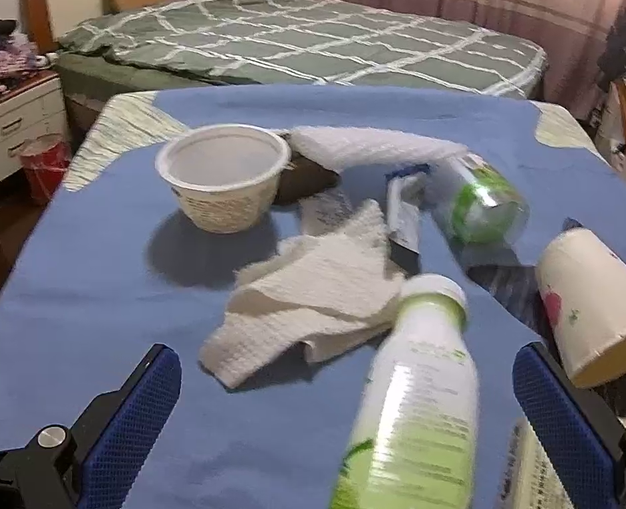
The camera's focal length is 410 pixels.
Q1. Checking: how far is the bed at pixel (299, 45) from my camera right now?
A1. approx. 1.426m

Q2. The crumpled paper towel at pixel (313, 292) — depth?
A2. approx. 0.229m

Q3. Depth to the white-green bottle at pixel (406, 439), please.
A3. approx. 0.131m

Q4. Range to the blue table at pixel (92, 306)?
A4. approx. 0.241m

